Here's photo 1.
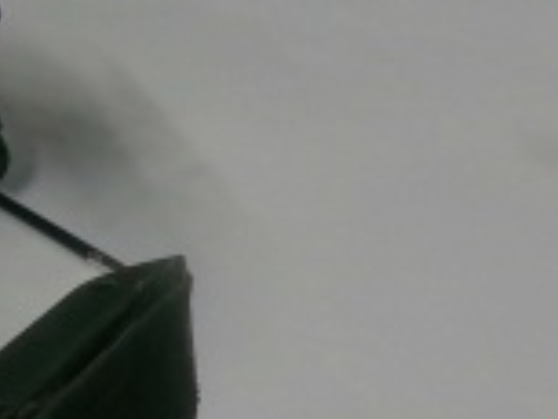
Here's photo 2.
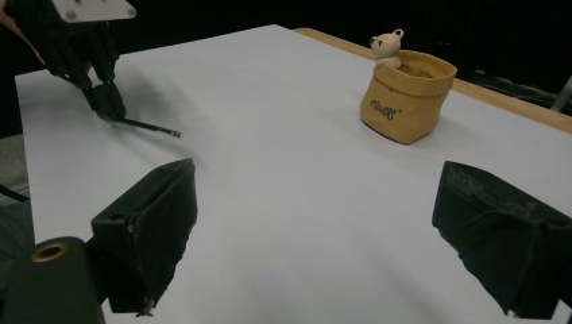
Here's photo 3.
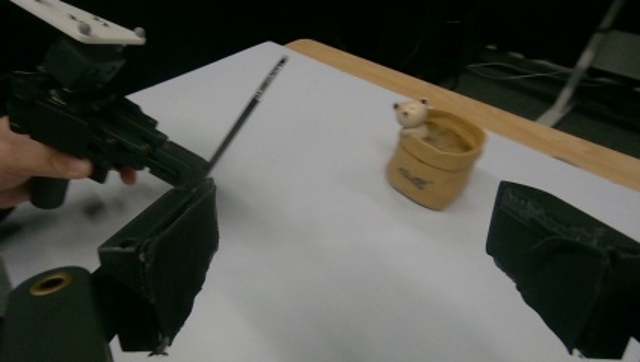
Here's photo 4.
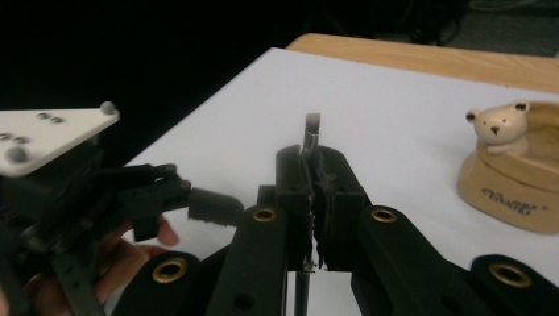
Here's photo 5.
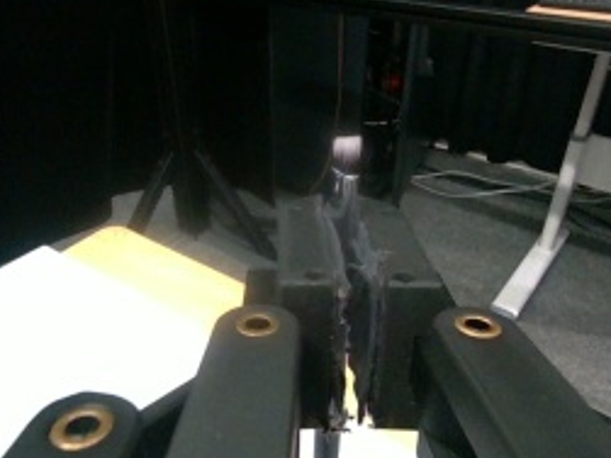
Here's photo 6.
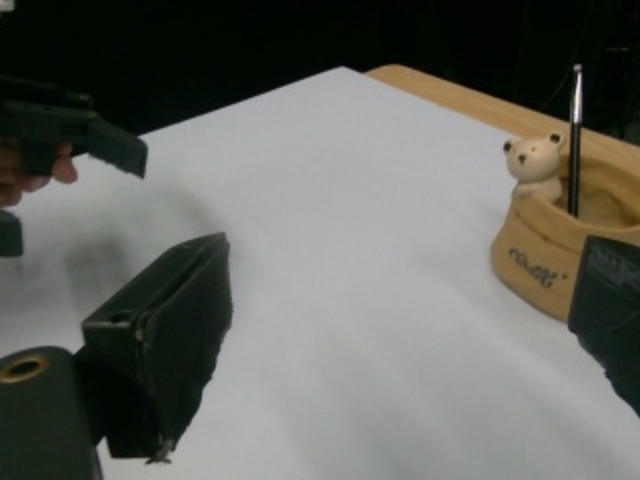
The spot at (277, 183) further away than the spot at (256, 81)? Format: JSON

{"result": false}

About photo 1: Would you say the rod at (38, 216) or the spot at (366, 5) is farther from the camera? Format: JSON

{"result": "spot at (366, 5)"}

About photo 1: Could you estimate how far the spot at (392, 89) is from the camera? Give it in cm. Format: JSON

{"result_cm": 42.1}

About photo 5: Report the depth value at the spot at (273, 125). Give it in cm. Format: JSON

{"result_cm": 150.9}

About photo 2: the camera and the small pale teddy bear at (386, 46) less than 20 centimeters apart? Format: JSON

{"result": false}

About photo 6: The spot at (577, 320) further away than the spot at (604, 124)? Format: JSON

{"result": false}

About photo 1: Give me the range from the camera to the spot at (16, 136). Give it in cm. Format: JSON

{"result_cm": 41.6}

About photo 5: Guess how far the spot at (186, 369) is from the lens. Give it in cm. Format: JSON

{"result_cm": 45.7}

